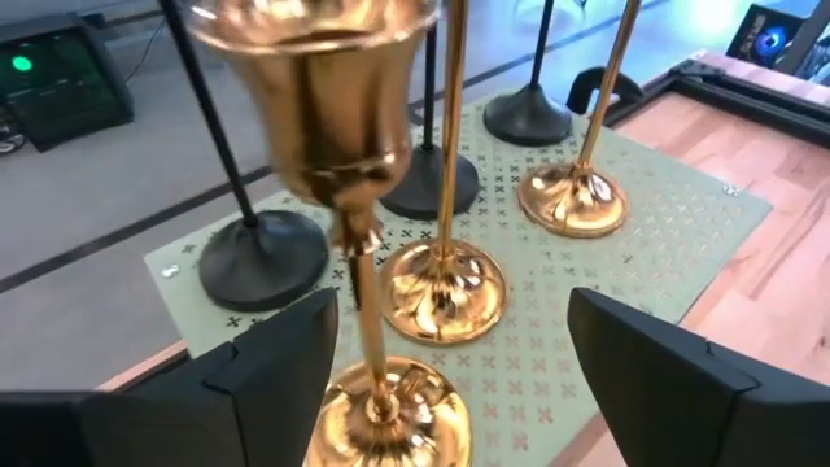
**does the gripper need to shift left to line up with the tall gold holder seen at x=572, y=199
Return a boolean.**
false

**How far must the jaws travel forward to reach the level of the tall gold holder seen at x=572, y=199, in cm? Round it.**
16 cm

